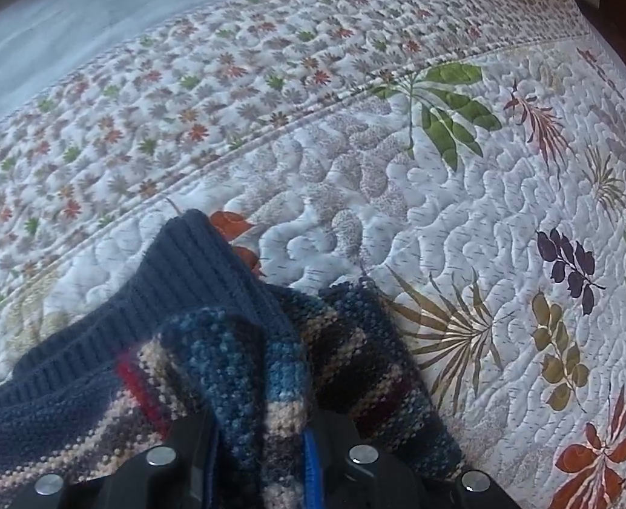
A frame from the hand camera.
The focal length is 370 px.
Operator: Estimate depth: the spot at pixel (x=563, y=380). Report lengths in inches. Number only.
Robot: 9.4
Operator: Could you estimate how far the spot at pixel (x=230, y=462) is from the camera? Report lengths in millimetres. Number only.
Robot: 84
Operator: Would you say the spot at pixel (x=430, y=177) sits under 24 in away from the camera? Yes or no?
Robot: yes
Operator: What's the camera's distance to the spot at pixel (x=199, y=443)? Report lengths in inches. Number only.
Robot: 3.1
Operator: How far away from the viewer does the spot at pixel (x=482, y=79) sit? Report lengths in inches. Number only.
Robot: 11.6
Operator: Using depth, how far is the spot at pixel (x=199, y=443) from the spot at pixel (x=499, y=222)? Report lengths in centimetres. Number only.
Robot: 25.9
